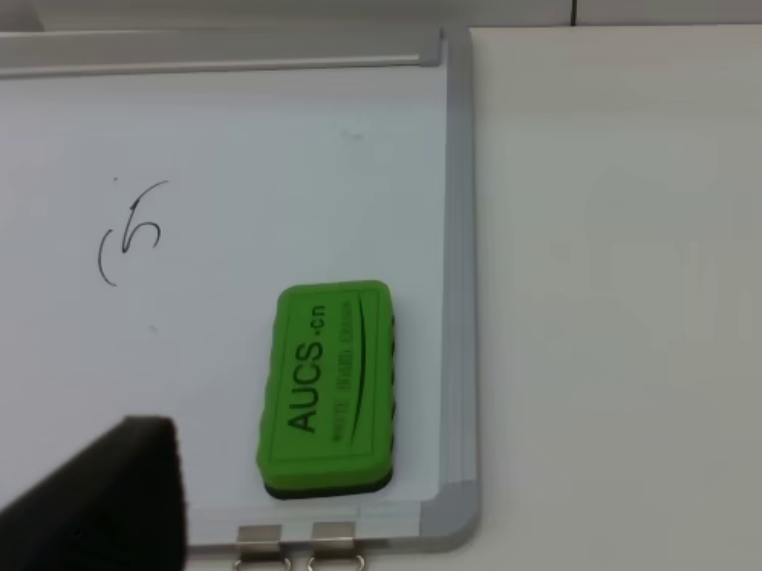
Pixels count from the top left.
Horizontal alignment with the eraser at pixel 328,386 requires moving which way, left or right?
left
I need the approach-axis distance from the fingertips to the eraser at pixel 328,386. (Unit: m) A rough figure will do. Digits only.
0.26
